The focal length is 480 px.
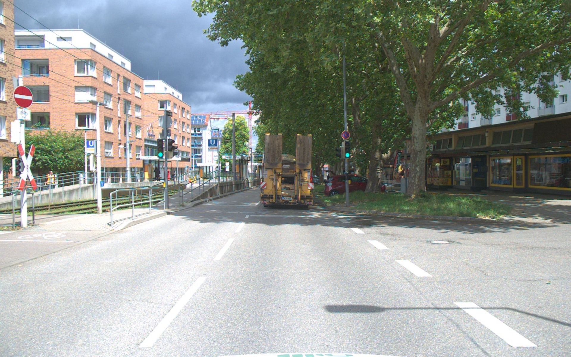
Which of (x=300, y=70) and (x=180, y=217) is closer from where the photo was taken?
(x=180, y=217)

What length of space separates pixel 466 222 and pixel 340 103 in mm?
18581

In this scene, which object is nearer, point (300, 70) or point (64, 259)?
point (64, 259)

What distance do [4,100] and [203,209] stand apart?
24008 mm

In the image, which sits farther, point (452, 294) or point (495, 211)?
point (495, 211)

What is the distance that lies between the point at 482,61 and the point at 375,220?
26.1 ft

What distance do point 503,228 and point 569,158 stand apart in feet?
43.1

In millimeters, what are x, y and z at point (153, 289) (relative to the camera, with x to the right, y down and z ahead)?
(-1825, 1459, 6429)

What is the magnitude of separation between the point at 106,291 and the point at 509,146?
2540 centimetres

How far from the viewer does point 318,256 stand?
935cm

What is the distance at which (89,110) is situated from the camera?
52.6m

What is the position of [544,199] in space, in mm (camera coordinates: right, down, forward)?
(11693, 1054, 22097)

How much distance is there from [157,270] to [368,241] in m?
5.54

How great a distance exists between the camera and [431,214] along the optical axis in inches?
714

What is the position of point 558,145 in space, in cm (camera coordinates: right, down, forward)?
(1285, -139, 2301)

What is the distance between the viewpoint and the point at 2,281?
7008mm

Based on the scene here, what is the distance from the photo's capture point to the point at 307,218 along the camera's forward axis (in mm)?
18245

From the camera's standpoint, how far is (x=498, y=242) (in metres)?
11.2

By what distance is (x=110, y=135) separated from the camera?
189 ft

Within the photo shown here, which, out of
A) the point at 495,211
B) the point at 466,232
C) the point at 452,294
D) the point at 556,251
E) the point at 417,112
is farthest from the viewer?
the point at 417,112

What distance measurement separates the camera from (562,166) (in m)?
26.8

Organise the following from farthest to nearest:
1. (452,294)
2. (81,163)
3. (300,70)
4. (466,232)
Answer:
(81,163), (300,70), (466,232), (452,294)

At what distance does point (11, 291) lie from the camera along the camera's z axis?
6.44 m
